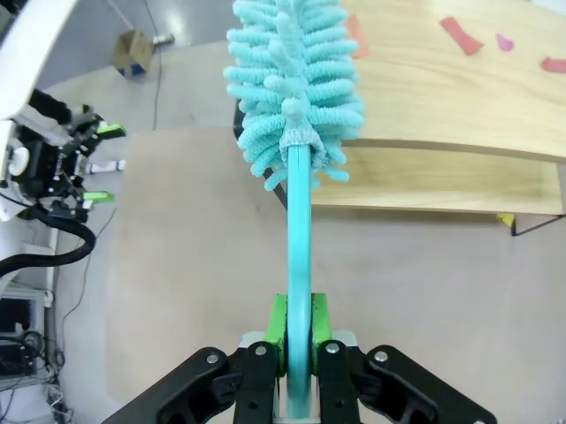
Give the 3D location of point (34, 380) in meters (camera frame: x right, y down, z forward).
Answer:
(-1.510, 0.985, 1.338)

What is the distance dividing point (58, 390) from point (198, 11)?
2605 millimetres

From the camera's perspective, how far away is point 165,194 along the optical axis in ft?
2.005

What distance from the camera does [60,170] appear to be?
1.190ft

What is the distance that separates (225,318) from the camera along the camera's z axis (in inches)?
21.34

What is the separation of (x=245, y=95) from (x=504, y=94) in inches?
8.16

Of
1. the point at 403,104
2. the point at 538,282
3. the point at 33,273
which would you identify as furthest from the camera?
the point at 33,273

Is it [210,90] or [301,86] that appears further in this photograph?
[210,90]

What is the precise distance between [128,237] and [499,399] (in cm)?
79.8

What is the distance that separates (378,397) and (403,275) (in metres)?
0.449

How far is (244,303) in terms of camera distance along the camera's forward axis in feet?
1.779

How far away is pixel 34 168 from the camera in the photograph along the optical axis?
329mm

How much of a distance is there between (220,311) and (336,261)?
222 mm

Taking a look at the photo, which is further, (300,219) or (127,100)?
(127,100)

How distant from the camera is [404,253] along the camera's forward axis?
0.512m

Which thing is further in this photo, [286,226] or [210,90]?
[210,90]

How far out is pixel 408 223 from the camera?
0.521 metres

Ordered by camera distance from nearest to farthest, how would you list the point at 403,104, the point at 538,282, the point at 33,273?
the point at 403,104
the point at 538,282
the point at 33,273

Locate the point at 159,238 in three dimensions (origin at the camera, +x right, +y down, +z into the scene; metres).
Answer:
(-0.238, 0.039, 0.595)

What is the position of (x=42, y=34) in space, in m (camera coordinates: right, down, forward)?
(-1.032, -0.803, 0.926)

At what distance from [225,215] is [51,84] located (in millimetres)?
2780

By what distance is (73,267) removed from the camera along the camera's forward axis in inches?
64.89

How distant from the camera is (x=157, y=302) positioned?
22.41 inches
